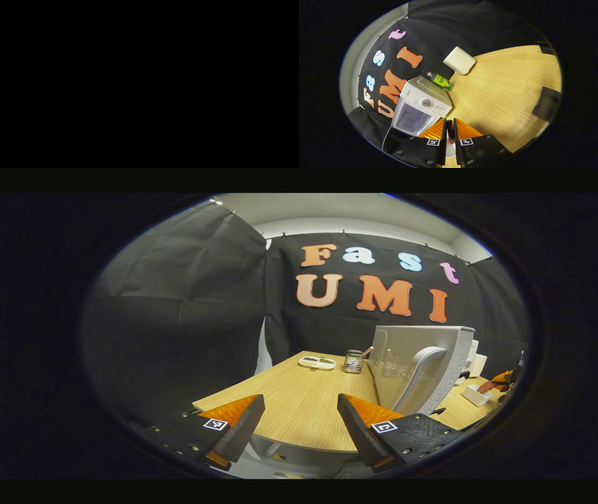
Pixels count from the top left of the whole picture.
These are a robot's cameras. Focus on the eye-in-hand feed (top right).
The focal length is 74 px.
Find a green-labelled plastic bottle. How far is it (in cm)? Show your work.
Location: (441, 81)
Edge pixels: (426, 73), (452, 88)
Apparent size = sqrt((452 - 426)**2 + (88 - 73)**2) = 30 px
True size ~ 19.0 cm
Distance = focal length * true size / apparent size = 74 * 19.0 / 30 = 46.9 cm
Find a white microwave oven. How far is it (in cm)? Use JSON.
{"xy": [422, 105], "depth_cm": 26.8}
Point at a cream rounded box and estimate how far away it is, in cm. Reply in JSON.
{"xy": [459, 60], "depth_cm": 34.9}
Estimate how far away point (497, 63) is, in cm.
22.0
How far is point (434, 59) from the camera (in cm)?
67.1
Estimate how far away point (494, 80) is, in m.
0.20
